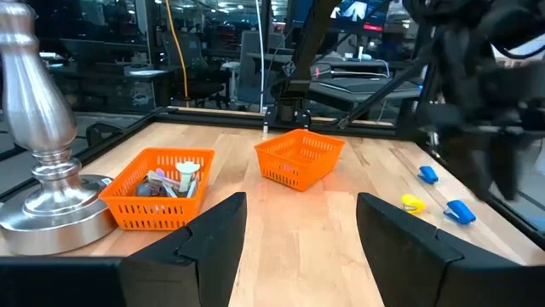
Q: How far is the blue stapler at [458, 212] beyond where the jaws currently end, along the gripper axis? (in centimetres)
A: 26.7 centimetres.
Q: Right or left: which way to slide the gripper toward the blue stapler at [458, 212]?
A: Right.
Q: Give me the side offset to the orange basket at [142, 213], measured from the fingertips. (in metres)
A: 0.171 metres left.
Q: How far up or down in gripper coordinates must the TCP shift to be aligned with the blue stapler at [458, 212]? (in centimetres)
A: 16.8 centimetres down.
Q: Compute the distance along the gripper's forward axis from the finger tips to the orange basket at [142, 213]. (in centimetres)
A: 19.1 centimetres.
